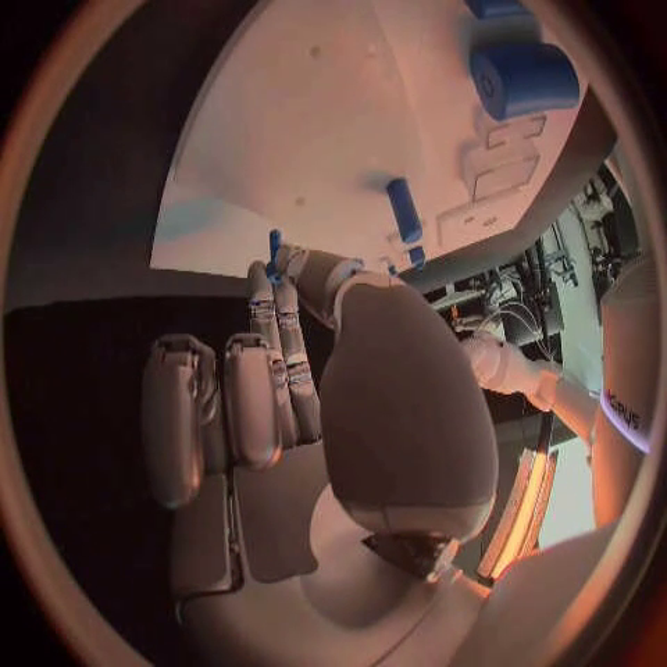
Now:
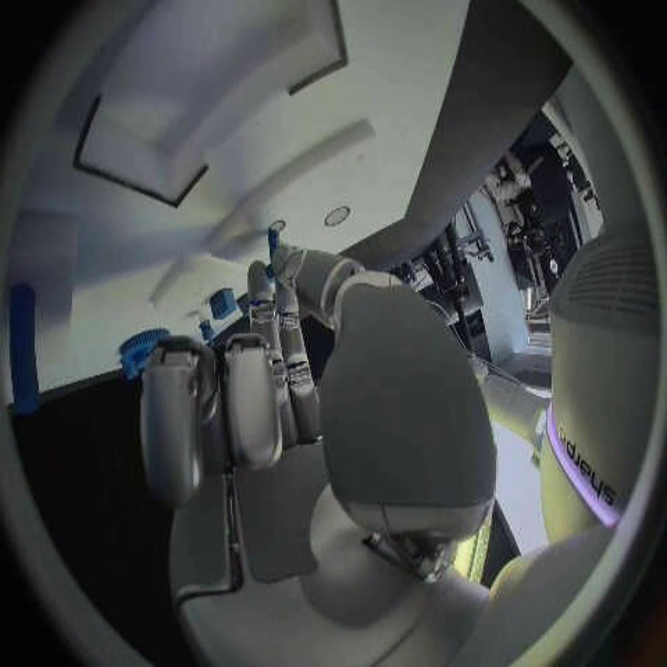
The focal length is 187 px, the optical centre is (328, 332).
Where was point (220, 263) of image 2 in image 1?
[434, 230]
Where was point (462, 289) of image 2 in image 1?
[546, 300]
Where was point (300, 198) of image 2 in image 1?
[485, 211]
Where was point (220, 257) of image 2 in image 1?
[438, 227]
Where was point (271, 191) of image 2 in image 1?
[479, 205]
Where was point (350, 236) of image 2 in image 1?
[484, 235]
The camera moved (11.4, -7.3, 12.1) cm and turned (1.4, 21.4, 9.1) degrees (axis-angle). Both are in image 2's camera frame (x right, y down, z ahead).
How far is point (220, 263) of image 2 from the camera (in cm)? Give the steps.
In image 1: (434, 230)
Lens distortion: too large to triangulate
Depth by eye: about 12.0 cm
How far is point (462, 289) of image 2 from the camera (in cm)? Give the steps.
In image 1: (546, 300)
Lens distortion: too large to triangulate
Depth by eye: about 52.0 cm
